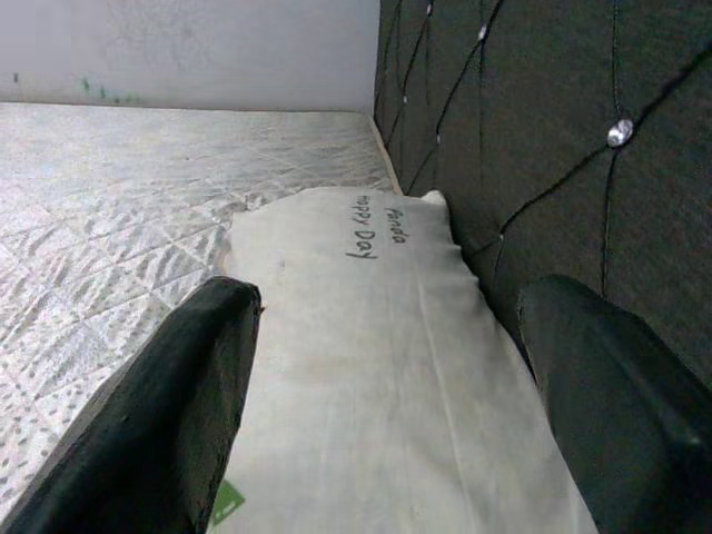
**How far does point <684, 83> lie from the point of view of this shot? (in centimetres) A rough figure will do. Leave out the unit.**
25

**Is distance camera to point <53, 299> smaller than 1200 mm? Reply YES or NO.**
YES

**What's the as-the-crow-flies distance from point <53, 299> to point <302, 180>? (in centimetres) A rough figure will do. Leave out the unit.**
51

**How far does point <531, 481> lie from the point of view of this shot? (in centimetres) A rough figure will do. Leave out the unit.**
29

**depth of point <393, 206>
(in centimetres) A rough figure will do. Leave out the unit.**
57

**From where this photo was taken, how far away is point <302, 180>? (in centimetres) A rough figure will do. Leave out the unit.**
97

